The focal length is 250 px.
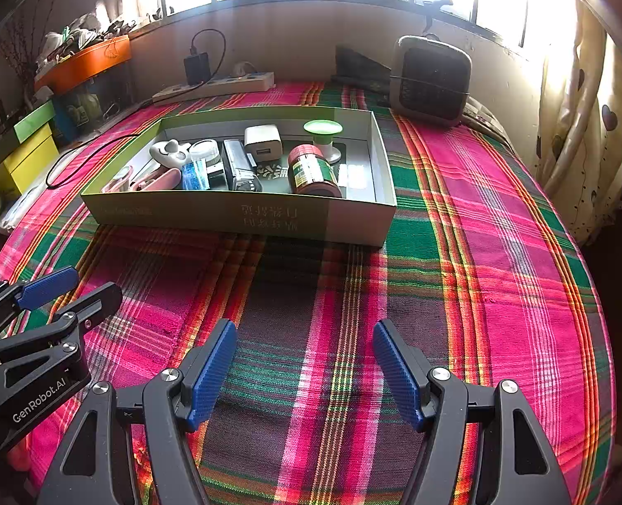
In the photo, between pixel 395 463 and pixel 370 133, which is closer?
pixel 395 463

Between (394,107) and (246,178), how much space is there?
290mm

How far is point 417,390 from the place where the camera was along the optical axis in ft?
0.21

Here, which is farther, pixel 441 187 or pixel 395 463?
pixel 441 187

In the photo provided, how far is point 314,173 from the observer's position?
0.15 m

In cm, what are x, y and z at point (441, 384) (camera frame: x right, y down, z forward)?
(4.2, 4.2, 6.6)

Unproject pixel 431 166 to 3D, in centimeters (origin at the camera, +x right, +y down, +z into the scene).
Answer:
(12.3, -8.9, 22.8)

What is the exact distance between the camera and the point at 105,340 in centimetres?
10.9

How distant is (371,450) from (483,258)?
146 mm

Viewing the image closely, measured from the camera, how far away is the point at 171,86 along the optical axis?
420mm

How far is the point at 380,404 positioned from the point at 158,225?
0.18 m

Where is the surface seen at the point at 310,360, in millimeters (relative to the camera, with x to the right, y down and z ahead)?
(0, 51, 113)

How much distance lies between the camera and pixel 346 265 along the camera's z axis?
0.15m

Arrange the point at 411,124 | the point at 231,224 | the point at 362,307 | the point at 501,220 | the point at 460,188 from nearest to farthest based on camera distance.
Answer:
the point at 362,307
the point at 231,224
the point at 501,220
the point at 460,188
the point at 411,124

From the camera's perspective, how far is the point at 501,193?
212 millimetres

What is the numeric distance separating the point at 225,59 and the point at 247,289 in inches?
21.94

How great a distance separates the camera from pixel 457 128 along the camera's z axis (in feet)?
1.08

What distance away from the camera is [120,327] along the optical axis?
11.5cm

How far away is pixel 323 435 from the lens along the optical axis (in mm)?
90

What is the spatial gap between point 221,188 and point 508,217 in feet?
0.86

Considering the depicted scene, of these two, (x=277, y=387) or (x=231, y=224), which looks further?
(x=231, y=224)

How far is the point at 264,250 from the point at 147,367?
3.87 inches

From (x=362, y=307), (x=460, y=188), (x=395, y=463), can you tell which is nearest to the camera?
(x=395, y=463)
